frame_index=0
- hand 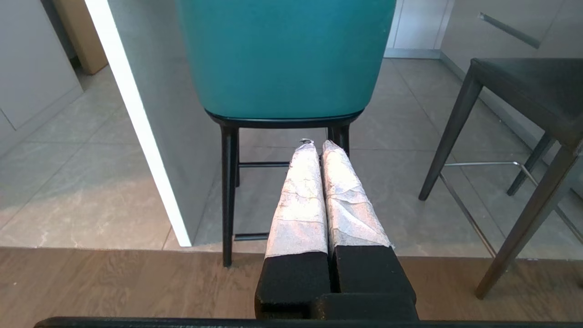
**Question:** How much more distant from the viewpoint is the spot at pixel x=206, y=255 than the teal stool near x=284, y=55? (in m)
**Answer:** 0.49 m

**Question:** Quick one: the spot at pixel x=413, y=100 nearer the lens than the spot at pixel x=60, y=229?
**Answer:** no

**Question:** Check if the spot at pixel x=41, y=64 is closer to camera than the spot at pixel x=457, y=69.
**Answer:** yes

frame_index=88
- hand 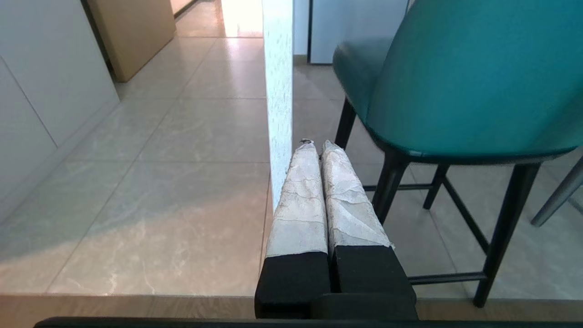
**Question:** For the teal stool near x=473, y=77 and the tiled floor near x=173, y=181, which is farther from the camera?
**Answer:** the tiled floor

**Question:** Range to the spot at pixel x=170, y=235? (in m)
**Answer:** 1.01 m

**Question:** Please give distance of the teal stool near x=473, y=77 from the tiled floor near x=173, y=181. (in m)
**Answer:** 1.13 m

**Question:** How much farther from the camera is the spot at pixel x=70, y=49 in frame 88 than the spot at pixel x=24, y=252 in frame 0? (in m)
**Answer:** 0.35 m

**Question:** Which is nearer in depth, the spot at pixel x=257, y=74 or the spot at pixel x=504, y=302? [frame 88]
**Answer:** the spot at pixel x=504, y=302

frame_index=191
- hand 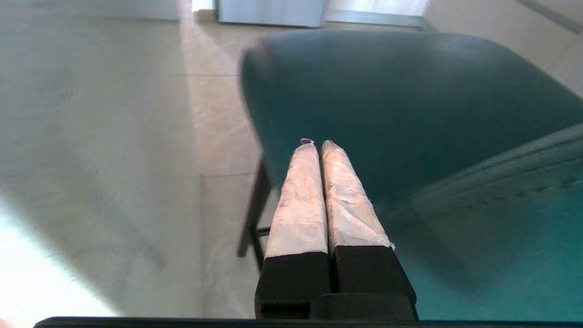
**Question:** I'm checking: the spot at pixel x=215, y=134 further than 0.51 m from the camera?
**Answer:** yes

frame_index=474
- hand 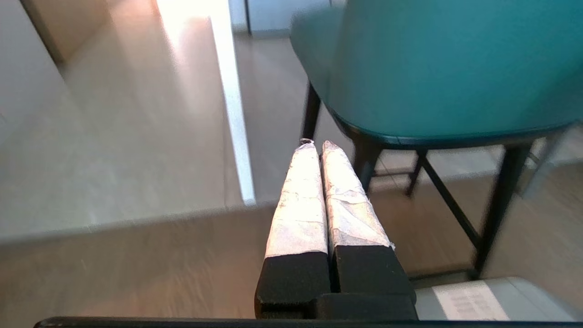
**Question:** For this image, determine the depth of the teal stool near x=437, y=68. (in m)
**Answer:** 0.29 m

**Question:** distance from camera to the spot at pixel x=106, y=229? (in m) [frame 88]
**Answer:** 1.02 m

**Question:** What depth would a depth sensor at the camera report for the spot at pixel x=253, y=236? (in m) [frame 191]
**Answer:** 0.68 m

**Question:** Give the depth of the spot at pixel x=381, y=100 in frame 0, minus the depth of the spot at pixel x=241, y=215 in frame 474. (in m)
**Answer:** 0.89 m

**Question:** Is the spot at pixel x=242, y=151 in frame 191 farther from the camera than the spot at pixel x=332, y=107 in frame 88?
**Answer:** no

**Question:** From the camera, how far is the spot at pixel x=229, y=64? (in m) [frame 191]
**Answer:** 1.52 m

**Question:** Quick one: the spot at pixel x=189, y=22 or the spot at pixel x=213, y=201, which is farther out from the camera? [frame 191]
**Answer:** the spot at pixel x=189, y=22

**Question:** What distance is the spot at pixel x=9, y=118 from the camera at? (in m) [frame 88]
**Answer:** 1.06 m

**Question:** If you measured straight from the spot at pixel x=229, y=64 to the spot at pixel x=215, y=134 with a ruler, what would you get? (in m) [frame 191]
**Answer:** 0.55 m

